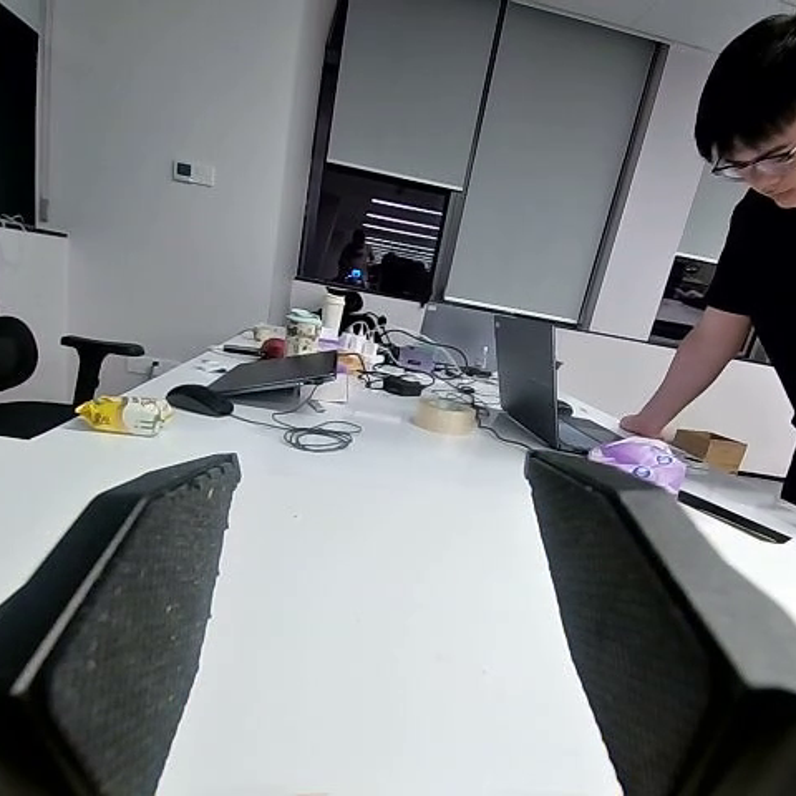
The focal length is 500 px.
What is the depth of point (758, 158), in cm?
66.3
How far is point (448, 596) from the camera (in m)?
0.41
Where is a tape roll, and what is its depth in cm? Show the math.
Location: (440, 415)
Opposite edges: (417, 411), (475, 423)
Apparent size = √((475 − 417)² + (423 − 411)²) = 59 px
Actual size ≈ 11.1 cm
Distance = focal length × actual size / apparent size = 500 × 11.1 / 59 = 94.1 cm
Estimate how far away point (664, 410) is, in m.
1.12
